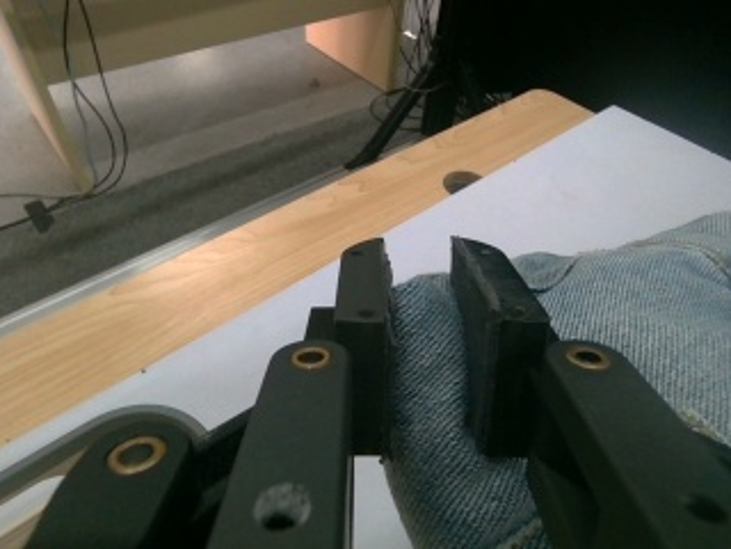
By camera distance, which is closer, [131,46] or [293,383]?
[293,383]

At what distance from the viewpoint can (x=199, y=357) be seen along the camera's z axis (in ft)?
1.114

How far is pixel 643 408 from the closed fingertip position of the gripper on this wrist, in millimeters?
57

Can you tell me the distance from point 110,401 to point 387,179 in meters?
0.326

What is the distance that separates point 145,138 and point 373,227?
4.868 feet

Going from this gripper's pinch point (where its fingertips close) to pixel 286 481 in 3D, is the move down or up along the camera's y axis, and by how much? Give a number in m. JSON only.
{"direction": "down", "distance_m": 0.020}

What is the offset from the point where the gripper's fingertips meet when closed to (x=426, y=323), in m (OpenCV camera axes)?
(0.002, 0.008, -0.007)

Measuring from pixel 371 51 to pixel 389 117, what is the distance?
52.5 centimetres

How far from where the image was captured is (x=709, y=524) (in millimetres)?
46

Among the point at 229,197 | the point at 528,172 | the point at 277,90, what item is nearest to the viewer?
the point at 528,172

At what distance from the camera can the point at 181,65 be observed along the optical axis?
2.022 m

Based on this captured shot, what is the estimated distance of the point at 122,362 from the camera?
1.168 ft

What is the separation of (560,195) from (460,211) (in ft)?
0.349

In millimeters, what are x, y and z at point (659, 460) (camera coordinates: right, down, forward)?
(32, 20, 54)

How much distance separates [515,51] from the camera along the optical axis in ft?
4.658

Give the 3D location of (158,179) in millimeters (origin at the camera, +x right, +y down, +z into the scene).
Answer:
(-640, -293, 1534)

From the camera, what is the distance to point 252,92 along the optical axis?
6.237 ft

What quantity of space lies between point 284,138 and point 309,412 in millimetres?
1740

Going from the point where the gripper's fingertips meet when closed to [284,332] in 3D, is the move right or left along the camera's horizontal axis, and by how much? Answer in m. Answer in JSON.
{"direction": "left", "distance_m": 0.069}

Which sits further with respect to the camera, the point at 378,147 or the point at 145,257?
the point at 378,147

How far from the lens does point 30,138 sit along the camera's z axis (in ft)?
5.474

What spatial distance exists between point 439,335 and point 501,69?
159.0cm

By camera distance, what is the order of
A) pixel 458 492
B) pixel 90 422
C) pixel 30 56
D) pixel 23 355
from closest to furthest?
pixel 458 492 < pixel 90 422 < pixel 23 355 < pixel 30 56

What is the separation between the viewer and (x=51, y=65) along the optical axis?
1214mm

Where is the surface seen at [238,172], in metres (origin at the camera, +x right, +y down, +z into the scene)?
(-0.402, -0.322, 1.572)

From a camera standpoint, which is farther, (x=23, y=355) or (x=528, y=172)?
(x=528, y=172)

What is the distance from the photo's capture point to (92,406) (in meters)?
0.311
